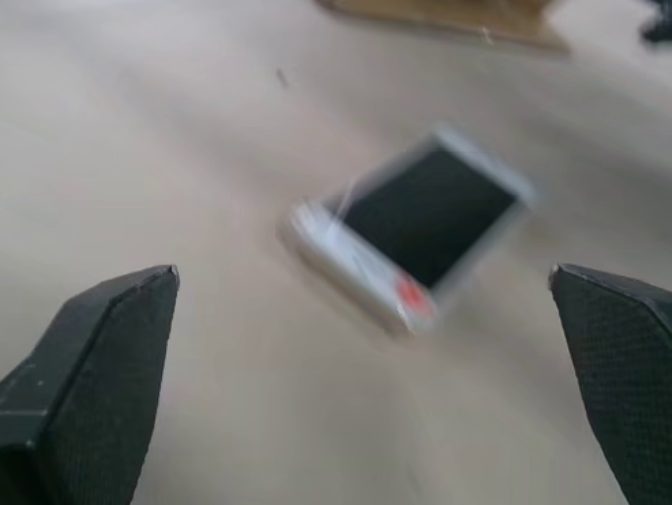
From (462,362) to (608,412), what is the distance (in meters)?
0.086

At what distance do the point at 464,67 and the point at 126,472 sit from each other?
0.310m

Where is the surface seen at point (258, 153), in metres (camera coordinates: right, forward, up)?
(-0.030, 0.205, 0.038)

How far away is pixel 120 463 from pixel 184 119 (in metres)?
0.158

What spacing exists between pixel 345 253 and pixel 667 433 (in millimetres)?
123

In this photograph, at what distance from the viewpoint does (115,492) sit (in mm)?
69

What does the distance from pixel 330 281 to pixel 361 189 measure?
0.051 meters

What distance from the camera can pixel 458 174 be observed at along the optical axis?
0.240m

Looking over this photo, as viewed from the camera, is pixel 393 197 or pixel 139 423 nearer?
pixel 139 423

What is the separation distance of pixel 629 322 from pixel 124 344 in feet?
0.233

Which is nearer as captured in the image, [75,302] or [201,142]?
[75,302]

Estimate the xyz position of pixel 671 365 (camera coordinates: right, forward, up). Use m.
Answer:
(0.042, 0.068, -0.014)

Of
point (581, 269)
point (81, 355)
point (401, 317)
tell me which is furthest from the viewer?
point (401, 317)

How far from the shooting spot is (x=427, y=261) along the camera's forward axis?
194 mm

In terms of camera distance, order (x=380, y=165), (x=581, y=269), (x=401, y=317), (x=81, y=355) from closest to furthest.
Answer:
(x=81, y=355) → (x=581, y=269) → (x=401, y=317) → (x=380, y=165)

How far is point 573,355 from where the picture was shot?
0.096 meters

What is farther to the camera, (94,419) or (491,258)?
(491,258)

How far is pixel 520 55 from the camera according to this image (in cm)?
37.0

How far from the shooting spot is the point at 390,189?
0.217 m

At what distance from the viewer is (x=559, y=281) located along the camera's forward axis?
100 mm

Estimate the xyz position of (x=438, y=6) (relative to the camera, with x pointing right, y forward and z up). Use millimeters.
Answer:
(65, 343, 156)

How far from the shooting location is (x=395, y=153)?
0.773 feet

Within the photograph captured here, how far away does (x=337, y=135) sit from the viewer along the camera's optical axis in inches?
9.11
